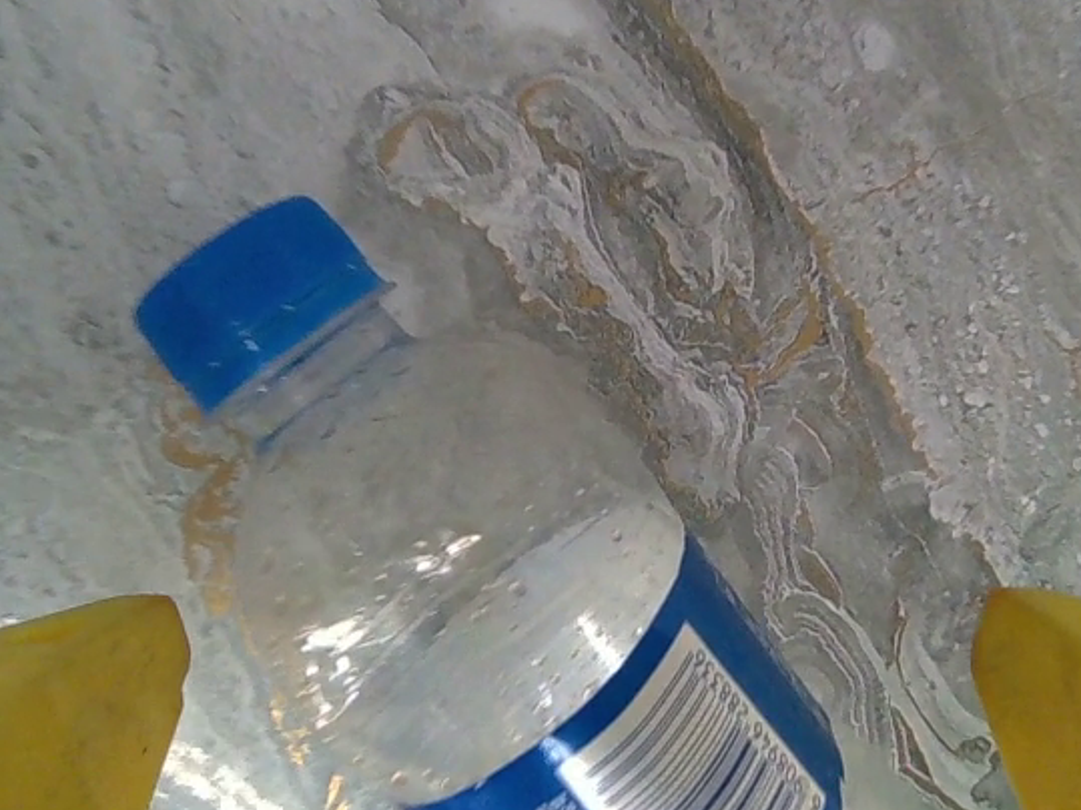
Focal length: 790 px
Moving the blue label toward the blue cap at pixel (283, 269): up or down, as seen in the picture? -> up
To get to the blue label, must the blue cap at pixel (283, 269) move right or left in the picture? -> right
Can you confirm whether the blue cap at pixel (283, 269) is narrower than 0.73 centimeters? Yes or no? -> no
